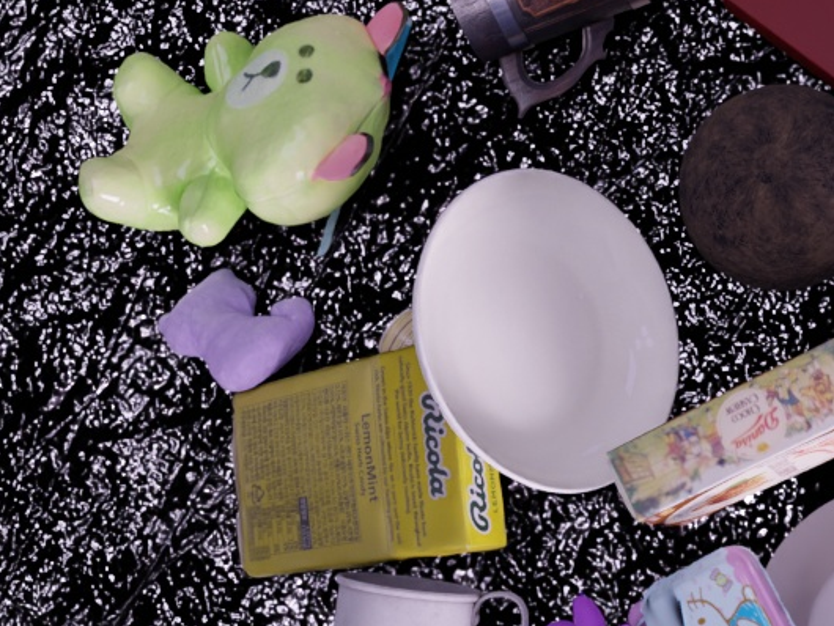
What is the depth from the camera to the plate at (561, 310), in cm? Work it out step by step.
Edge pixels: (545, 169), (545, 491)
Physical size parallel to the image plane ~ 18.0 cm
Apparent size = 491 - 169 = 322 px
Focal length ~ 1440 px
Distance from the camera = focal length * physical size / apparent size = 1440 * 18.0 / 322 = 80.5 cm
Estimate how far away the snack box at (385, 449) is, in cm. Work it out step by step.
Edge pixels: (239, 509), (501, 476)
Physical size parallel to the image plane ~ 15.4 cm
Apparent size = sqrt((501 - 239)**2 + (509 - 476)**2) = 264 px
Distance from the camera = focal length * physical size / apparent size = 1440 * 15.4 / 264 = 84.0 cm
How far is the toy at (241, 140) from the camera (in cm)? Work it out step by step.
Edge pixels: (82, 165), (390, 113)
Physical size parallel to the image plane ~ 19.2 cm
Apparent size = sqrt((390 - 82)**2 + (165 - 113)**2) = 312 px
Distance from the camera = focal length * physical size / apparent size = 1440 * 19.2 / 312 = 88.6 cm
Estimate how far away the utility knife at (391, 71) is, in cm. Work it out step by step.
Edge pixels: (408, 16), (316, 260)
Physical size parallel to the image plane ~ 16.6 cm
Apparent size = sqrt((408 - 316)**2 + (260 - 16)**2) = 261 px
Distance from the camera = focal length * physical size / apparent size = 1440 * 16.6 / 261 = 91.6 cm
